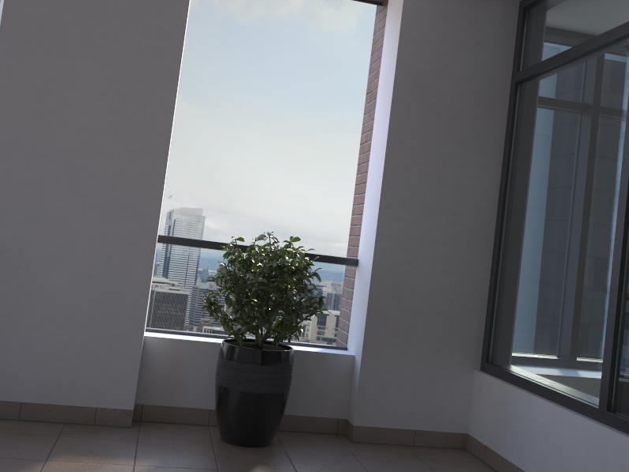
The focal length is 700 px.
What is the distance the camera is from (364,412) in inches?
170

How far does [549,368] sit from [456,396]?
84cm

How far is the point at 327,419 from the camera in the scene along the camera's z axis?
14.5 feet

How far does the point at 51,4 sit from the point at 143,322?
6.17 ft

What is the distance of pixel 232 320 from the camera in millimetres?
4107

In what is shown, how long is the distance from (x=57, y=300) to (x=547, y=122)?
2971 millimetres

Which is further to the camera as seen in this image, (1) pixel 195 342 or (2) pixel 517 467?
(1) pixel 195 342

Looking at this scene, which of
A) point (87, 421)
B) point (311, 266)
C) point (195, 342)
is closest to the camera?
point (87, 421)

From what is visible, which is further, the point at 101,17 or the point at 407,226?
the point at 407,226

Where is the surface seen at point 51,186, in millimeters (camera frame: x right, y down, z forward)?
(-1471, -280, 3940)

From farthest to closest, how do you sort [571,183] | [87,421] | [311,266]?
[311,266] > [87,421] > [571,183]

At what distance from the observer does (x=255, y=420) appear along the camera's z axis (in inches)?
153

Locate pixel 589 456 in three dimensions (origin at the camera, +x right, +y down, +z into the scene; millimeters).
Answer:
(1251, 1004, 3223)

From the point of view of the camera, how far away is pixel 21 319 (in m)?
3.91

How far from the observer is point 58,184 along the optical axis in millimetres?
3943

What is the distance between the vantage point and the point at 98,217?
13.1 ft

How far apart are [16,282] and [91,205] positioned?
58 centimetres

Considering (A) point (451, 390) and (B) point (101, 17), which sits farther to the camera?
(A) point (451, 390)

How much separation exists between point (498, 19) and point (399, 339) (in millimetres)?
2154

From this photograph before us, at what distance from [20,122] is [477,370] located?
3.09 m

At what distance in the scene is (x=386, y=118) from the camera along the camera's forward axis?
4.41 meters

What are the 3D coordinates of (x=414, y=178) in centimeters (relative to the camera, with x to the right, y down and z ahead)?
(62, -36, 437)

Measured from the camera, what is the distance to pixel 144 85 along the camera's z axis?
404 centimetres
